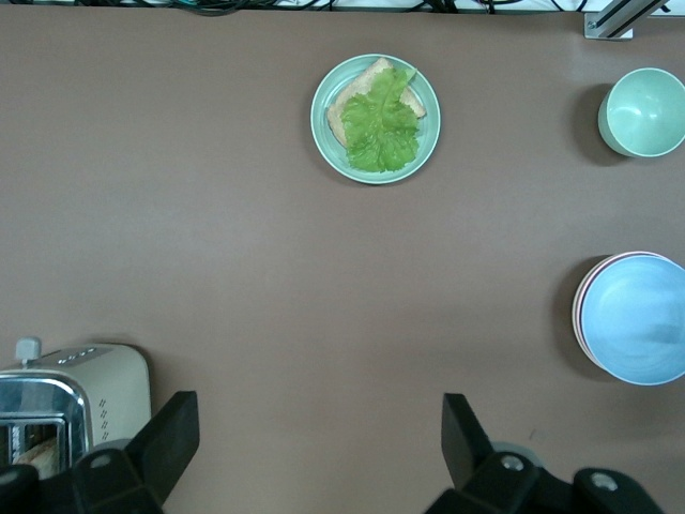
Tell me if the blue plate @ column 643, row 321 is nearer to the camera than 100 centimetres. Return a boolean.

true

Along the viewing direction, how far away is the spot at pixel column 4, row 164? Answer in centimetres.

around 62.1 centimetres

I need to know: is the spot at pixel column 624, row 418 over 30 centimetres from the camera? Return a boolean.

true

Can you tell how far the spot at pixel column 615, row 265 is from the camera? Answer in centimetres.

around 63.5 centimetres

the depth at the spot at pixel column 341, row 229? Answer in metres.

around 0.643 metres

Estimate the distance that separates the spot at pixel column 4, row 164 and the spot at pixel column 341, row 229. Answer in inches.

around 20.4 inches

